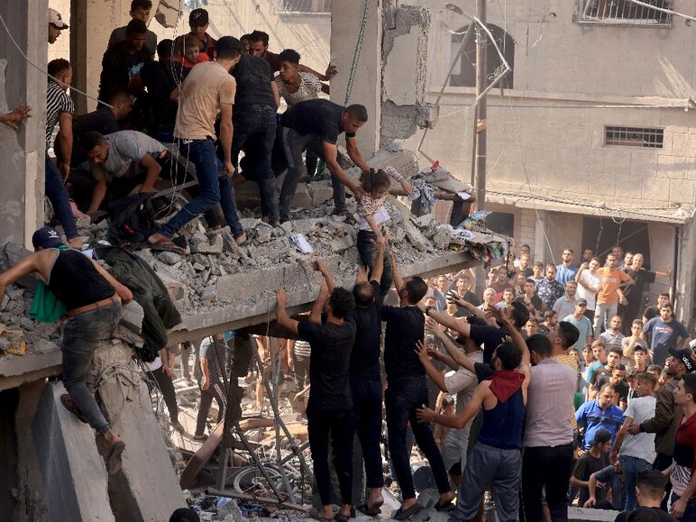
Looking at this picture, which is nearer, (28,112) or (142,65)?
(28,112)

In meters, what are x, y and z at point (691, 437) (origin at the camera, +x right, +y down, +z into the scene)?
(2.67, 1.37, 9.49)

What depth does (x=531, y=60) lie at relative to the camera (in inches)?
1009

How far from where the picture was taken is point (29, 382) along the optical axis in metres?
8.79

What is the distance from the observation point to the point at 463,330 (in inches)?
406

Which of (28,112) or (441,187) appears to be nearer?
(28,112)

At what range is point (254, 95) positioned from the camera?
37.1 feet

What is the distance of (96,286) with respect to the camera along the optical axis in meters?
8.32

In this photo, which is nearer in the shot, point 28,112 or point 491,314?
point 28,112

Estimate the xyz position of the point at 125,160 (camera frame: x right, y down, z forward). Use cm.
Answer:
(-193, -88, 1057)

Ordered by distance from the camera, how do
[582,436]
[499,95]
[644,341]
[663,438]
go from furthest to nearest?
[499,95]
[644,341]
[582,436]
[663,438]

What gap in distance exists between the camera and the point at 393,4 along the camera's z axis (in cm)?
1465

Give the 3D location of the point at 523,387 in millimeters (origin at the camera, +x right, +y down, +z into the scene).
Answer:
(1350, 972, 9388)

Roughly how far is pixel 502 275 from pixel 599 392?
20.5 feet

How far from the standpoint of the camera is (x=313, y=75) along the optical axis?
43.5 feet

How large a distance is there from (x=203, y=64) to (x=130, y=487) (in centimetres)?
370

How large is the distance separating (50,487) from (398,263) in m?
4.88

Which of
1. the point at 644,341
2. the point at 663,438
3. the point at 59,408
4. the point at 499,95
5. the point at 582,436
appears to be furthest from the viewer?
the point at 499,95

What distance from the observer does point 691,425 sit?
9495mm

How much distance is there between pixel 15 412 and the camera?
8.94 metres

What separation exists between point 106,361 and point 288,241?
114 inches

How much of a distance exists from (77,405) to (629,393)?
658cm

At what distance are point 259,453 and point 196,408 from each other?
3278 mm
